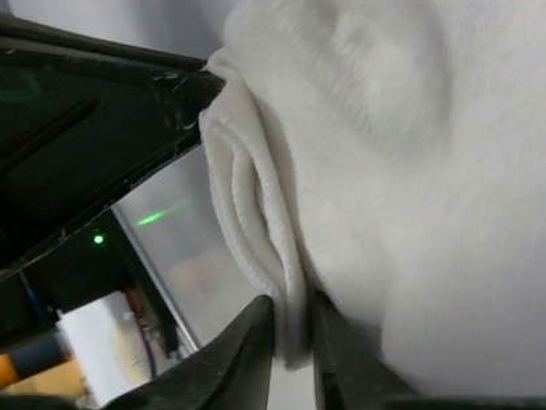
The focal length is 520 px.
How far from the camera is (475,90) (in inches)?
2.99

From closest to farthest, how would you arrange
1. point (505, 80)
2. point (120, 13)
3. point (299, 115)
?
point (505, 80), point (299, 115), point (120, 13)

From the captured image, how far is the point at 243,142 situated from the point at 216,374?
0.063 metres

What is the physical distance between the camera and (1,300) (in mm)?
382

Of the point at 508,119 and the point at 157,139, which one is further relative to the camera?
the point at 157,139

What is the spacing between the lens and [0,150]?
14.4 centimetres

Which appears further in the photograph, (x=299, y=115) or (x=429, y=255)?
(x=299, y=115)

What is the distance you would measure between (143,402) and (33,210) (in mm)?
96

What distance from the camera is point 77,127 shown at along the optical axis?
141 mm

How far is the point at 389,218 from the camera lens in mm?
106

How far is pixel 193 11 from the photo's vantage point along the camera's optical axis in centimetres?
15.3

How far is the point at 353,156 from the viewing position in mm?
109

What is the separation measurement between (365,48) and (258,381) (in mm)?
71

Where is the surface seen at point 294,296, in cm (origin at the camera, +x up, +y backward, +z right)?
(-2.5, -13.8, 0.6)

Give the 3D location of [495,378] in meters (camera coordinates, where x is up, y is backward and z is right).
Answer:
(-0.033, -0.095, 0.043)

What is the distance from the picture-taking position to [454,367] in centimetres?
10.5

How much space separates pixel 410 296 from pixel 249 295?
0.361 ft

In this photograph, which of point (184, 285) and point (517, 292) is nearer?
point (517, 292)

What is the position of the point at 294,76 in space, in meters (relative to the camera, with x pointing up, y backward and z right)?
(0.028, -0.118, 0.005)

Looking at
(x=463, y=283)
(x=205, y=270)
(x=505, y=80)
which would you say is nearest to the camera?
(x=505, y=80)

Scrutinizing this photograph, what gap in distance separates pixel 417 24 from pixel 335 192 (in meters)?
0.046

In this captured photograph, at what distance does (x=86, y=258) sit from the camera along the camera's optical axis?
16.63 inches

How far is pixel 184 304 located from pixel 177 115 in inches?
8.75
